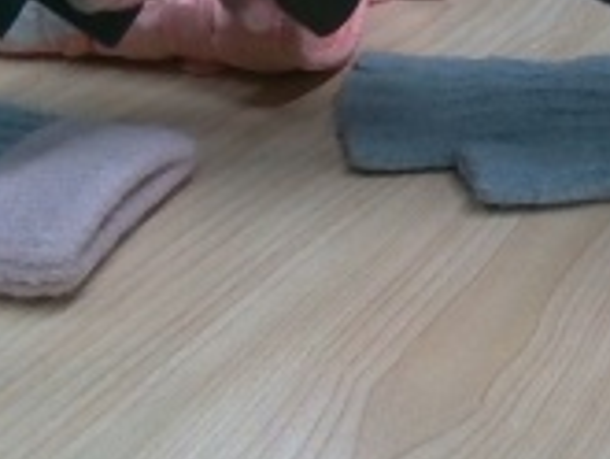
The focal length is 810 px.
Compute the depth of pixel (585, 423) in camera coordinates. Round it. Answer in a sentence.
Pixel (585, 423) appears at a camera distance of 18 centimetres.

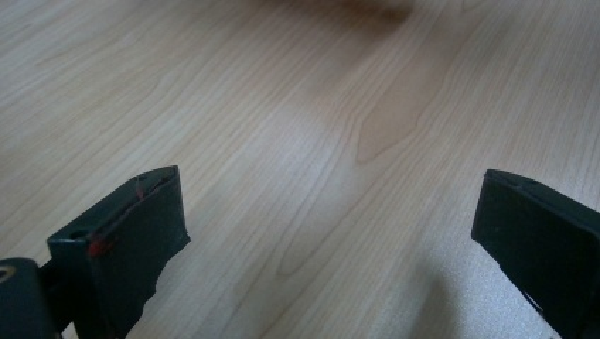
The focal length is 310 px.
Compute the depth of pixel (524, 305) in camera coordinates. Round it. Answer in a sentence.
Pixel (524, 305) appears at a camera distance of 10 centimetres.

